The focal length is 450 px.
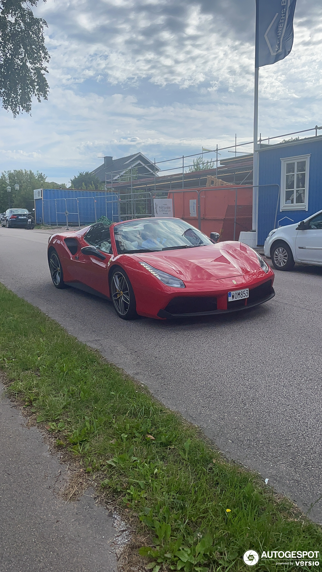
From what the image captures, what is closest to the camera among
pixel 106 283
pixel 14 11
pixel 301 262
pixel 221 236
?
pixel 106 283

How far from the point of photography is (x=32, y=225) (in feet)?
126

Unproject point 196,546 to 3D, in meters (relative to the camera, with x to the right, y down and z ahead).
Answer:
(0.14, 1.02, 1.78)

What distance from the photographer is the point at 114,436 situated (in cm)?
269

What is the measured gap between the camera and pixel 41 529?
1.99 meters

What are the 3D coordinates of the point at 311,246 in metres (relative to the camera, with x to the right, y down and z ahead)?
(3.22, -0.84, 9.70)

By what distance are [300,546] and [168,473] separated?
0.73 metres

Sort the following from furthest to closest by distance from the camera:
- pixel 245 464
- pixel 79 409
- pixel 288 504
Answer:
pixel 79 409, pixel 245 464, pixel 288 504

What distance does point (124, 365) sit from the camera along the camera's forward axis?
13.6 feet

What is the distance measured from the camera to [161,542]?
6.02 feet

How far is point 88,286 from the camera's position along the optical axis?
22.9ft

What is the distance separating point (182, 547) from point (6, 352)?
9.98 ft

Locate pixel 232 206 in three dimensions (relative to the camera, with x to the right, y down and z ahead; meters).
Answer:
(2.69, -3.02, 17.12)

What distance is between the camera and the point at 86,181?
211ft

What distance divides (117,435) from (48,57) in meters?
15.8

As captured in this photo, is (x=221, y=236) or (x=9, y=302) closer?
(x=9, y=302)

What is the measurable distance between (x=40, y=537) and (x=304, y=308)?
16.0 ft

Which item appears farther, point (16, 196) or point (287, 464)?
point (16, 196)

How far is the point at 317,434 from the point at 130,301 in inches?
127

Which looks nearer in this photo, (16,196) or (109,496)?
(109,496)

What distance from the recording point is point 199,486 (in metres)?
2.16

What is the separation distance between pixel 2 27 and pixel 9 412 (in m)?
14.5

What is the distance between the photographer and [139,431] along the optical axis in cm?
274
